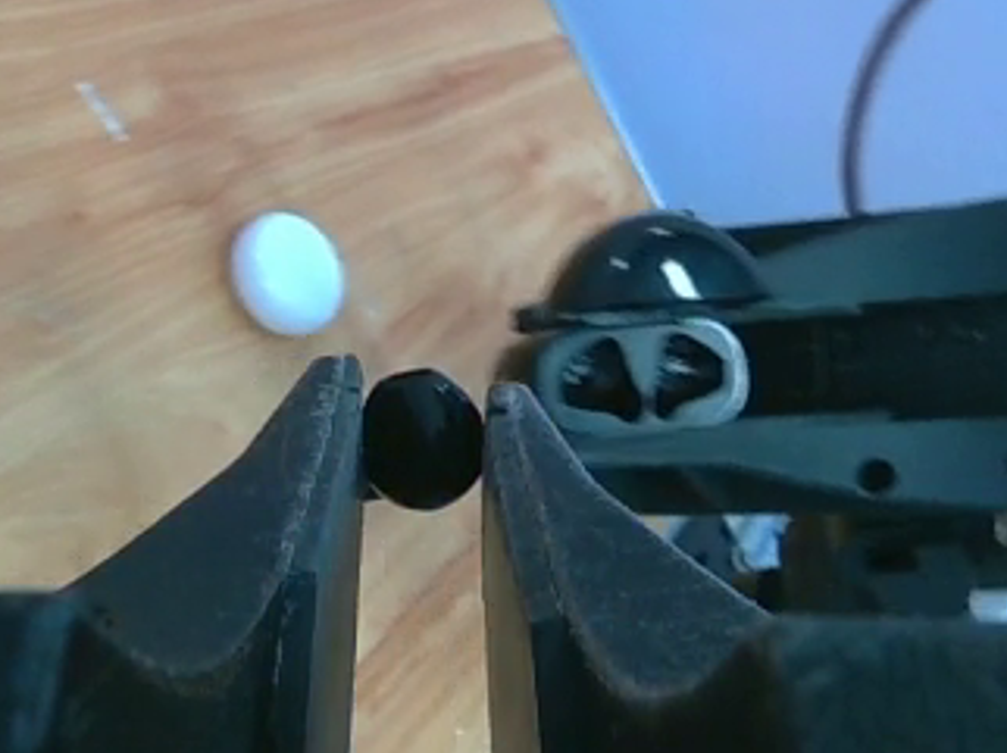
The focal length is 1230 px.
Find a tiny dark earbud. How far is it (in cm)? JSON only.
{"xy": [423, 445], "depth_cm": 14.3}
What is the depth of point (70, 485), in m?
0.388
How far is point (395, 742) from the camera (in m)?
0.449
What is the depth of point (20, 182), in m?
0.416
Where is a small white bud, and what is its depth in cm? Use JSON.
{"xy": [289, 276], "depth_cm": 47.2}
